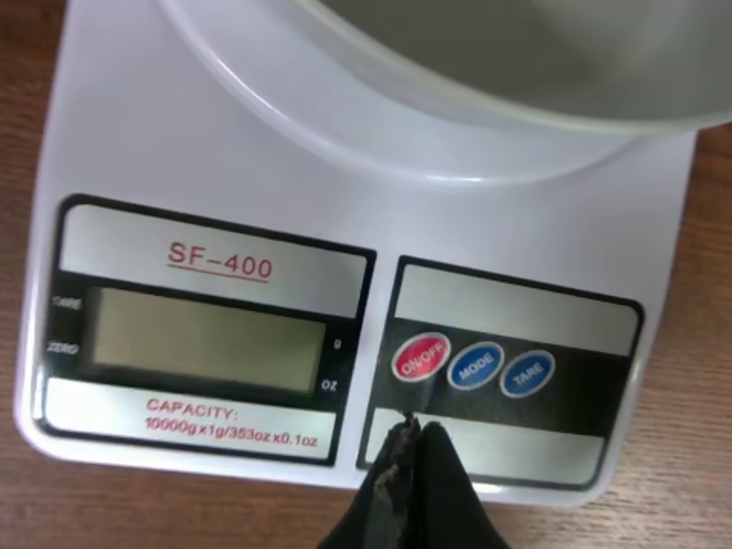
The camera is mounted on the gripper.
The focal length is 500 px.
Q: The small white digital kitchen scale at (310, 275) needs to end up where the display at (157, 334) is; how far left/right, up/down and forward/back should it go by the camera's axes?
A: 3.4 centimeters to the left; 1.4 centimeters down; 0.4 centimeters back
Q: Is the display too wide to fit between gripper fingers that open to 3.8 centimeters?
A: no
